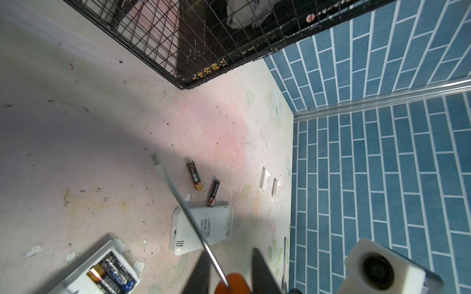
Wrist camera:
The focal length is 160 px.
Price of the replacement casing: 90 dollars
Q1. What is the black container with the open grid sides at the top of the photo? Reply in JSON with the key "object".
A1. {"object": "wire basket"}

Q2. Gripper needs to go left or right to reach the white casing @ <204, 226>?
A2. Left

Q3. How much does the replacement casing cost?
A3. 90 dollars

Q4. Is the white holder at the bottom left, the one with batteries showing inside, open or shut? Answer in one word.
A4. Open

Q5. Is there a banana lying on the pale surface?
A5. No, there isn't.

